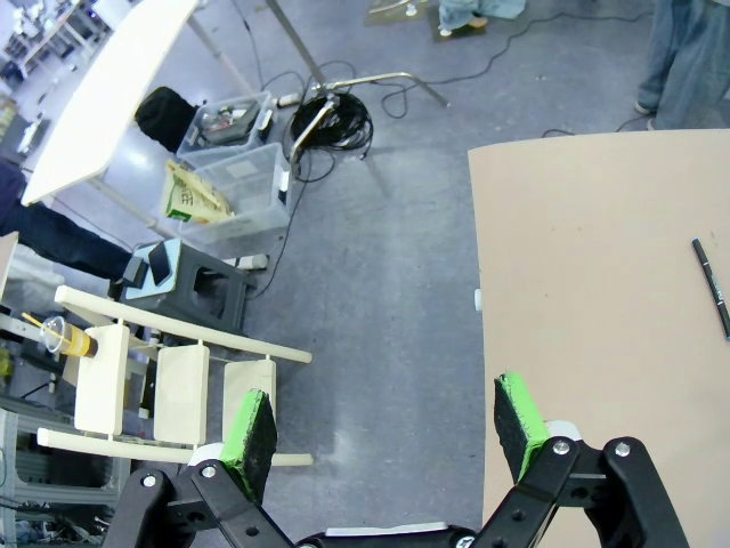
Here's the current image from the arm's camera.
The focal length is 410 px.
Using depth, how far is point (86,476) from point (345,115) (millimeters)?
2127 millimeters
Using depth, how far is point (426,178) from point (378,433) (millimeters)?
992 millimeters
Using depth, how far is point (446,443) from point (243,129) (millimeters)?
1709 millimeters
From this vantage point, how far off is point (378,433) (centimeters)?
131.8 centimeters
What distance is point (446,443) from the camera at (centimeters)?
123.4 centimeters
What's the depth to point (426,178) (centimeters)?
162.8 centimeters
